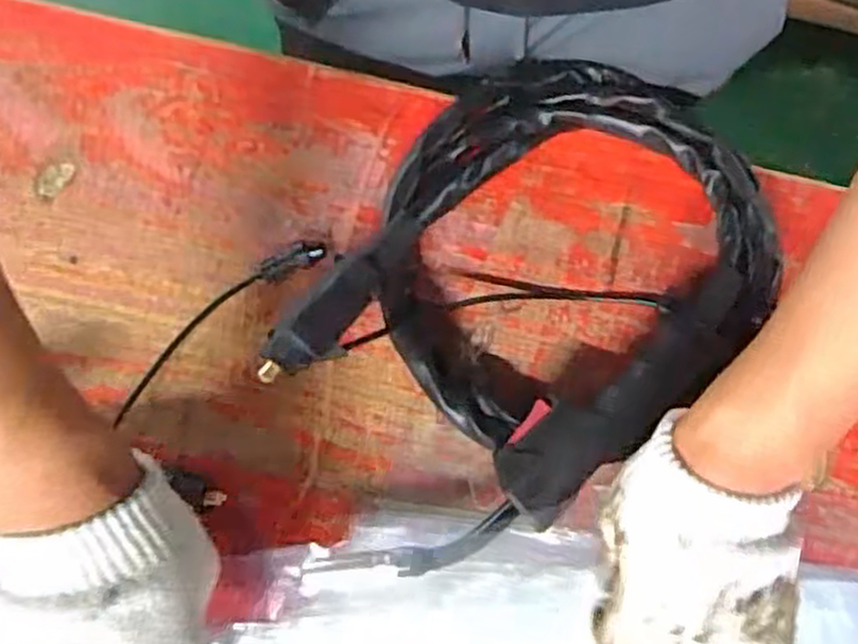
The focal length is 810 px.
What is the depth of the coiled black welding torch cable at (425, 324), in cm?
50.8
